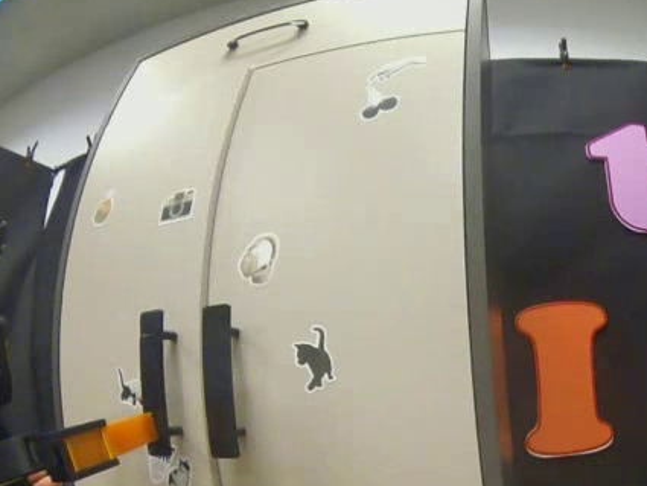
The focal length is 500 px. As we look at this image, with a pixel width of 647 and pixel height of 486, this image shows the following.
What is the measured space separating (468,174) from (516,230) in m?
0.525

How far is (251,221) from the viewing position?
18.16 inches

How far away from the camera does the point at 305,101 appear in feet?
1.652

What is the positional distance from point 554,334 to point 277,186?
59.5 cm

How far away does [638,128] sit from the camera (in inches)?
34.46

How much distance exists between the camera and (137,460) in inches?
17.28

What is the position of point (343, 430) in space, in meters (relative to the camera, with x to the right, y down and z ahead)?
(0.009, 0.161, 0.357)

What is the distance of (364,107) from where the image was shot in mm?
471

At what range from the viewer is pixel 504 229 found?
0.879 meters

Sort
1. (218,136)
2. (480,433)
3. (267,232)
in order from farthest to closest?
(218,136), (267,232), (480,433)

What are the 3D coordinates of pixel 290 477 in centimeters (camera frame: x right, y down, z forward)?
(-4.2, 20.6, 36.1)

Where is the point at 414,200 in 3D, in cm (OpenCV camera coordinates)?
(7.4, -4.0, 40.9)

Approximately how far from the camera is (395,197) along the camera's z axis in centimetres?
41.6

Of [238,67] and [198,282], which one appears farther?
[238,67]

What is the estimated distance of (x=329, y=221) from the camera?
429mm

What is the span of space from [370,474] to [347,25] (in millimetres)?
544

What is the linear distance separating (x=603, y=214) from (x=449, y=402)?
0.690 meters

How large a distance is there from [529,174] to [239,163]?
0.635 meters

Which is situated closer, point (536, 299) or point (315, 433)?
point (315, 433)

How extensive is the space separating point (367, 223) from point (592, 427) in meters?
0.638

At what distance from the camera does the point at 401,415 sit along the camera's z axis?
1.130 ft

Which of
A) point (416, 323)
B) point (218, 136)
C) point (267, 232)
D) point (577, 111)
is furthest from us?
point (577, 111)

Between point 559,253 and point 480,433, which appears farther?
point 559,253
